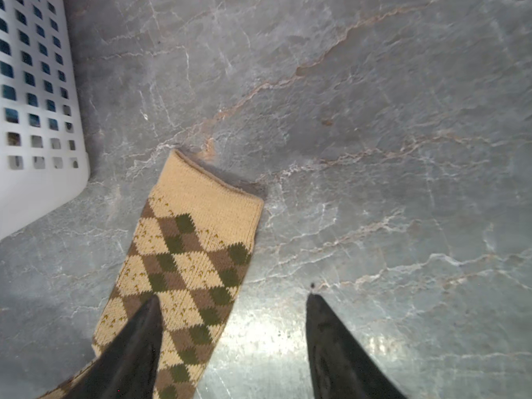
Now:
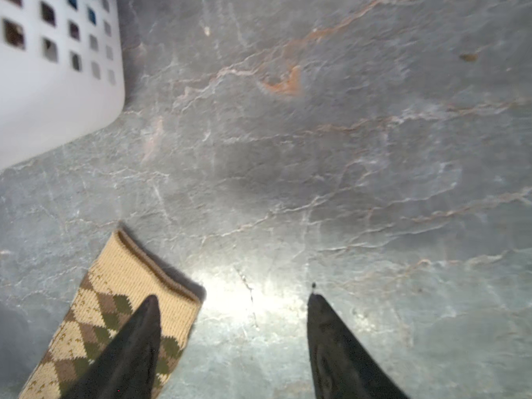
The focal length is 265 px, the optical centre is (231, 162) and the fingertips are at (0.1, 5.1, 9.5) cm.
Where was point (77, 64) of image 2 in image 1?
[38, 164]
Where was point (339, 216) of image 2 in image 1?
[256, 253]
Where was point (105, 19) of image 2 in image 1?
[67, 121]
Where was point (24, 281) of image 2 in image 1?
[21, 333]
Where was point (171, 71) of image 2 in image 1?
[123, 148]
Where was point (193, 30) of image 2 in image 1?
[136, 117]
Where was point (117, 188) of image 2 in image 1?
[90, 245]
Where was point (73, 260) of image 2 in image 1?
[59, 310]
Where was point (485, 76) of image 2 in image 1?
[341, 135]
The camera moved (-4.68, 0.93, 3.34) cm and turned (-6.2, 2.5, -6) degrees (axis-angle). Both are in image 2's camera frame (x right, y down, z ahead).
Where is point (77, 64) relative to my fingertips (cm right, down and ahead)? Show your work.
Match in image 1: (38, 164)
Lens distortion: small
Corrected for the turn = (38, 164) rotated by (6.2, -2.5, 6) degrees = (20, 113)
Parallax in x = 20 - 77 = -57 px
Pixels from centre = 20 - 231 = -211 px
Depth = (focal length * move right - pixels from centre * move ahead) / parallax = (265 * (-4.68) - (-211) * 3.34) / (-57) = (-1240.2 - (-704.74)) / (-57) = -535.46 / (-57) = 9.4 cm
Right of the camera ~ -5.5 cm
Down from the camera ~ -3.2 cm
From the fingertips = (right, down, depth) - fingertips = (-5.5, -3.2, 9.4) - (0.1, 5.1, 9.5) = (-5.6, -8.3, -0.1) cm
Between the fingers? no
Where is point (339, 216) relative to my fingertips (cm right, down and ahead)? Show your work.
Match in image 1: (256, 253)
Lens distortion: small
Corrected for the turn = (256, 253) rotated by (6.2, -2.5, 6) degrees = (236, 223)
Parallax in x = 236 - 339 = -103 px
Pixels from centre = 236 - 231 = 5 px
Depth = (focal length * move right - pixels from centre * move ahead) / parallax = (265 * (-4.68) - 5 * 3.34) / (-103) = (-1240.2 - 16.7) / (-103) = -1256.9 / (-103) = 12.2 cm
Right of the camera ~ 5.0 cm
Down from the camera ~ 2.3 cm
From the fingertips = (right, down, depth) - fingertips = (5.0, 2.3, 12.2) - (0.1, 5.1, 9.5) = (4.9, -2.8, 2.7) cm
Between the fingers? no
